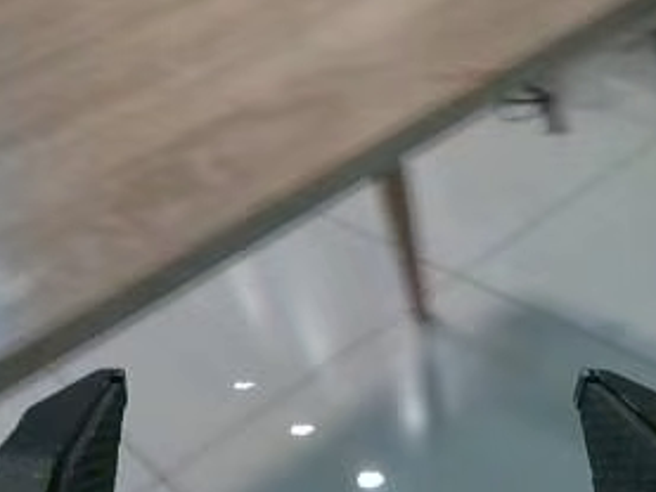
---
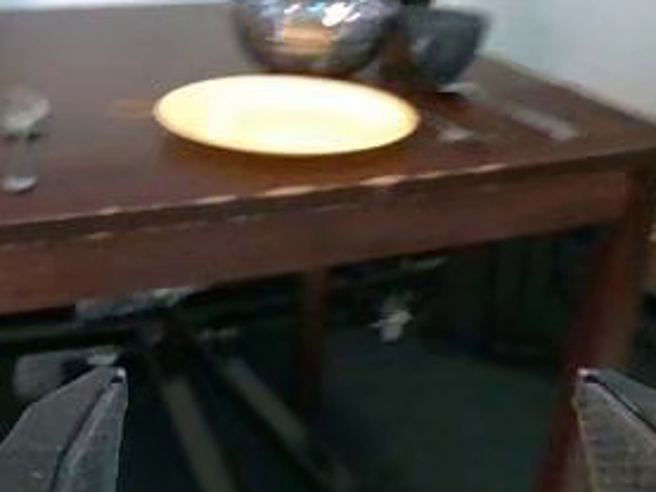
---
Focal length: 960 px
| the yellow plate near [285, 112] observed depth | 0.756 m |
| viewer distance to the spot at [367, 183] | 0.649 m |
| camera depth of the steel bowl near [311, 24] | 0.867 m |
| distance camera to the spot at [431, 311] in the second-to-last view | 1.230 m |
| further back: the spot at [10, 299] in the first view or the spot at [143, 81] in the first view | the spot at [143, 81] in the first view |
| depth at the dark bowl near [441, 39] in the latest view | 0.860 m |
